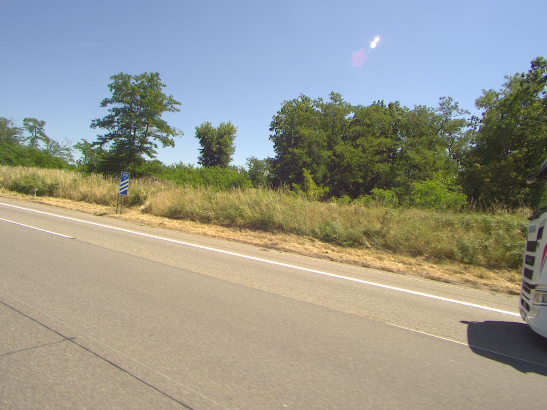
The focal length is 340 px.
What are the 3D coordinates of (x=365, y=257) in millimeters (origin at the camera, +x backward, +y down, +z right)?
(-14364, 2168, 3909)

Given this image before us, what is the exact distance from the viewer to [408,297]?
26.9 feet

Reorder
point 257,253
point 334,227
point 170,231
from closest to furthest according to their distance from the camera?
point 257,253 < point 334,227 < point 170,231

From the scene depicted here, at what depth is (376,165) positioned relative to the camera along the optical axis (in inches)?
1423

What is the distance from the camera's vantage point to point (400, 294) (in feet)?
27.7

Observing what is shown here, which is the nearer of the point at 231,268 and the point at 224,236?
the point at 231,268

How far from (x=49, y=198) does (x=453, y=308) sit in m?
32.1

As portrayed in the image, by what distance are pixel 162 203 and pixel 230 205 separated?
520cm

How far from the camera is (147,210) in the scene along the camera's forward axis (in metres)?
22.8

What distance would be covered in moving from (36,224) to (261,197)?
11.6 m

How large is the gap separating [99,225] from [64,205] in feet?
40.5

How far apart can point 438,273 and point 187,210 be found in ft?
47.8

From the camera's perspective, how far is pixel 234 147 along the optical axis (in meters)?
77.1

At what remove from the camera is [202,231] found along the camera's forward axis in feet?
60.3

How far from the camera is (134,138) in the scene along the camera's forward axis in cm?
4223

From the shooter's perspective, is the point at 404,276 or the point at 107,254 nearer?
the point at 107,254

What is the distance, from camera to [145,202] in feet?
79.3

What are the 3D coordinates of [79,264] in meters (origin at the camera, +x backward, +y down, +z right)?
(-6.95, 1.20, -4.06)

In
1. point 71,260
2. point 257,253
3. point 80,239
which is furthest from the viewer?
point 257,253

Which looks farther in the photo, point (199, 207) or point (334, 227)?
point (199, 207)

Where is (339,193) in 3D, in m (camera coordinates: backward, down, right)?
(-36.79, -1.21, 7.20)

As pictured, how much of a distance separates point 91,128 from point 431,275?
136ft

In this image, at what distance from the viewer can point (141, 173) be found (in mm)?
37700
